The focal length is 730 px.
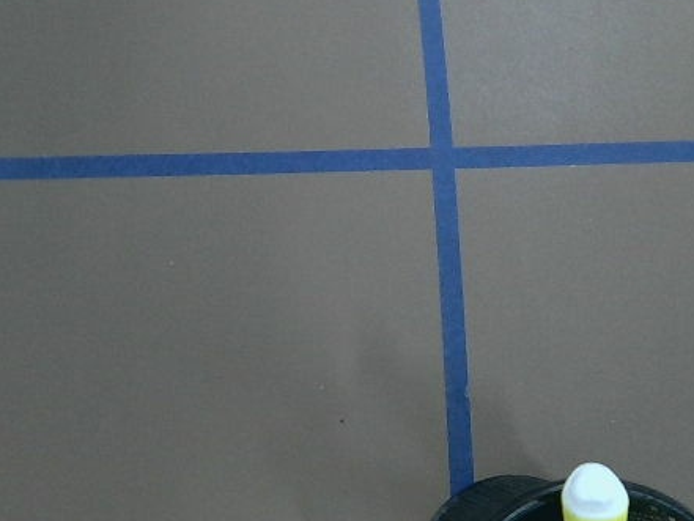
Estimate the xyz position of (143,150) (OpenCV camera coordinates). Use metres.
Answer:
(-0.088, -0.047, 0.322)

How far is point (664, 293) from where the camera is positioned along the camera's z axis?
30.8 cm

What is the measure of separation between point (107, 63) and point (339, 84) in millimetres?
103

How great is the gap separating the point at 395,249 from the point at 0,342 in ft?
0.547

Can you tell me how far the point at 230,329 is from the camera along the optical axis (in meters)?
0.303

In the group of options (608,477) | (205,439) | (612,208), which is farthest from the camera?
(612,208)

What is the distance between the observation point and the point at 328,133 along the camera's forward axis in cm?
32.4

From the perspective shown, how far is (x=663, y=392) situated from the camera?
298 millimetres

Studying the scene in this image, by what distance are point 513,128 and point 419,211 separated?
58 millimetres

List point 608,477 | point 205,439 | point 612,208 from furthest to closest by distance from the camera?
point 612,208, point 205,439, point 608,477

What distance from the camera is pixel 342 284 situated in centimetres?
30.8

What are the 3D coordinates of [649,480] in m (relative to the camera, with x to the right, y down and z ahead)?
(0.124, 0.091, 0.289)

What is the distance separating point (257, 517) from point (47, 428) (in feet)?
0.298

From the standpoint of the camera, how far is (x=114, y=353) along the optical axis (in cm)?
30.0

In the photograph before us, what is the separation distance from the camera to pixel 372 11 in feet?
1.112

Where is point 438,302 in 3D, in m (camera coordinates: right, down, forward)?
(0.039, 0.018, 0.306)

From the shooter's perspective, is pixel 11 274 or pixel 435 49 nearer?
pixel 11 274

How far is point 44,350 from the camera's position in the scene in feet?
0.984

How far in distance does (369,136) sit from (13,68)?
15.9 centimetres

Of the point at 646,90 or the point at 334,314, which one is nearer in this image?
the point at 334,314

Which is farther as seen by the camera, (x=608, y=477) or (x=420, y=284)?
(x=420, y=284)

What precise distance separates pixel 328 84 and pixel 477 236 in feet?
0.314

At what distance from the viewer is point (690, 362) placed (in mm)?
301
